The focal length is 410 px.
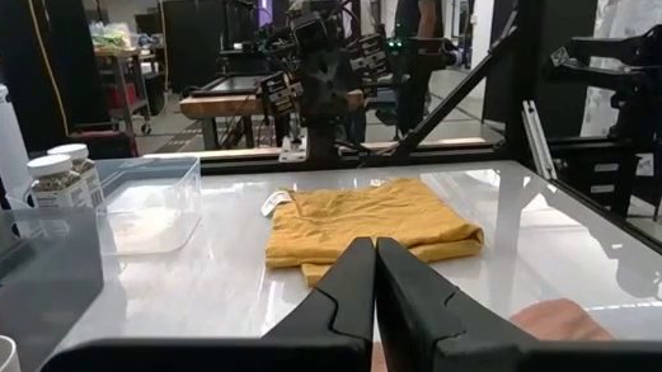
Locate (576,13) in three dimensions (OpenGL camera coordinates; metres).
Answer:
(1.913, 1.348, -3.146)

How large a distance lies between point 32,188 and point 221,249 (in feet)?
0.74

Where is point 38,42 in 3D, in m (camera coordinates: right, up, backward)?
(-2.457, 1.206, -3.473)

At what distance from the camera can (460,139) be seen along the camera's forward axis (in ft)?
2.66

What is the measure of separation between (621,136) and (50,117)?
13.711 ft

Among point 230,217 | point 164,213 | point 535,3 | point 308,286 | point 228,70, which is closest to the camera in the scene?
point 308,286

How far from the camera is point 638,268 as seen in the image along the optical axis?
1.325 feet

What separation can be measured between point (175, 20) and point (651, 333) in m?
5.32

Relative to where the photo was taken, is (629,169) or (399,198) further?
(629,169)

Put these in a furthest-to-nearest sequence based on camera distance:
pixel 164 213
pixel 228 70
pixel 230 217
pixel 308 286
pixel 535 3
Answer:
1. pixel 228 70
2. pixel 535 3
3. pixel 230 217
4. pixel 164 213
5. pixel 308 286

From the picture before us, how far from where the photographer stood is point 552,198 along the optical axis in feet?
1.89

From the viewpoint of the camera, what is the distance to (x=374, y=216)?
53.8cm

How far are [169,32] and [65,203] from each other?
16.259 ft

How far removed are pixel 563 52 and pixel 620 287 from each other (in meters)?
0.46

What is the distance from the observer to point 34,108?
3.60 meters

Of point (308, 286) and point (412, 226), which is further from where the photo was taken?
point (412, 226)

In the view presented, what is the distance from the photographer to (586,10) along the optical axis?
3038mm

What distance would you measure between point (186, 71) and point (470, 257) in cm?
515.0

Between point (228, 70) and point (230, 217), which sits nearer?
point (230, 217)

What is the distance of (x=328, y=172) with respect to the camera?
2.449 ft

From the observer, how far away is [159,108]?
5.40 meters

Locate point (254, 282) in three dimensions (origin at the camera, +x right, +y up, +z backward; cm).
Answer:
(-7.8, -9.9, -42.3)

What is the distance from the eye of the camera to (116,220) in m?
0.48
